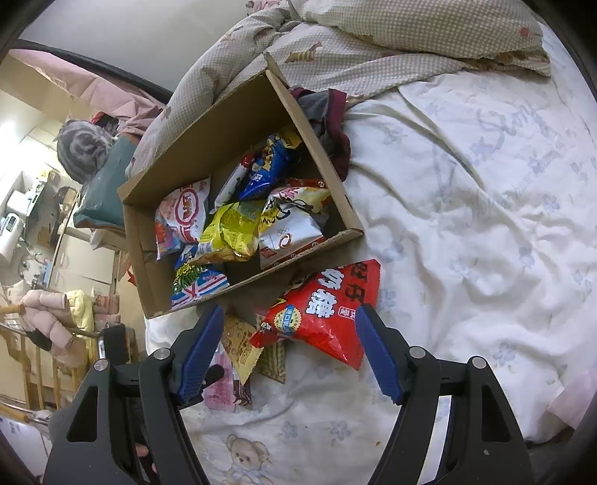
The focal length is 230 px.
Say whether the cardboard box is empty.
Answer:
No, the cardboard box has things in it.
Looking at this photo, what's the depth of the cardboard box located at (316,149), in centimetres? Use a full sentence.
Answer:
The z-distance from the camera to the cardboard box located at (316,149) is 18.2 cm.
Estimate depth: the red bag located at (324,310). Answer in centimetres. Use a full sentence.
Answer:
Measured from the camera, the red bag located at (324,310) is 16.1 cm away.
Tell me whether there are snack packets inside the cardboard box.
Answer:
Yes, there are several snack packets in the box.
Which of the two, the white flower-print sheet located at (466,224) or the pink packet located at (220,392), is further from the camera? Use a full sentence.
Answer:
Ranking the white flower-print sheet located at (466,224) and the pink packet located at (220,392) by depth, the farther comes out as the pink packet.
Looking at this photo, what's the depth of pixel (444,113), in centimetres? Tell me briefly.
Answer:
Measured from the camera, pixel (444,113) is 19.4 cm away.
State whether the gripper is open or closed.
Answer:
It is open.
